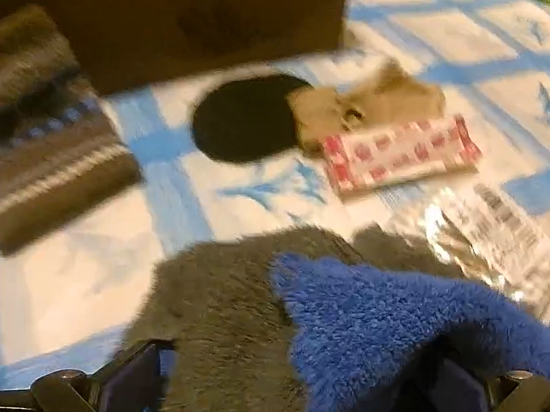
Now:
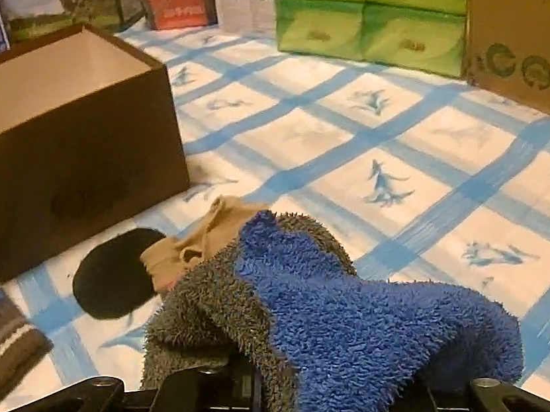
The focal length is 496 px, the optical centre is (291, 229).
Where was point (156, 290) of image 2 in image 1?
[302, 141]
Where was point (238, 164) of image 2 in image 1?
[395, 43]
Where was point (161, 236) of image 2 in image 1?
[310, 87]
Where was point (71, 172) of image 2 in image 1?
out of view
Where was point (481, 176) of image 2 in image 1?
out of view
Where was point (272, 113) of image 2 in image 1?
[429, 7]
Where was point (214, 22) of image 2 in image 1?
out of view
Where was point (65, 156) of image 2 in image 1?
out of view
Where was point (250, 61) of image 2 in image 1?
out of view
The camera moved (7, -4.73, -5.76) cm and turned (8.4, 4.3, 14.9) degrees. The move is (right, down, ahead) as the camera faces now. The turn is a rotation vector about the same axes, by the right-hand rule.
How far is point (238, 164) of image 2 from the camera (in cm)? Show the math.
Match in image 1: (395, 43)
Lens distortion: too large to triangulate
Estimated depth ≈ 45.5 cm
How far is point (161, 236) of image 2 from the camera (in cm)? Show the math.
Match in image 1: (310, 87)
Lens distortion: small
Corrected for the turn = (310, 87) rotated by (-8.4, -4.3, -14.9) degrees = (246, 167)
Shift in x = 246 − 161 = 85 px
Pixels from centre = 246 − 291 = -45 px
Depth = (focal length × move right − pixels from centre × move ahead) / shift = (496 × 7 − (-45) × (-5.76)) / 85 = (3472 − 259.2) / 85 = 3212.8 / 85 = 37.8 cm
